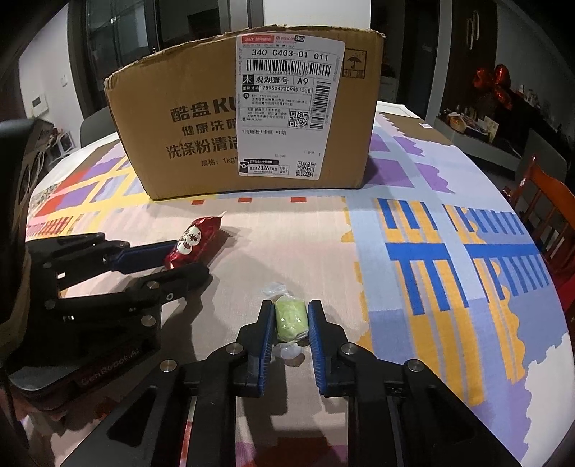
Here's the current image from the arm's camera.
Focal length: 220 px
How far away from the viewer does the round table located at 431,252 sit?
about 16.0 cm
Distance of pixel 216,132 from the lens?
about 15.7 cm
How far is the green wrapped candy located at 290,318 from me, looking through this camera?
about 11.5 cm
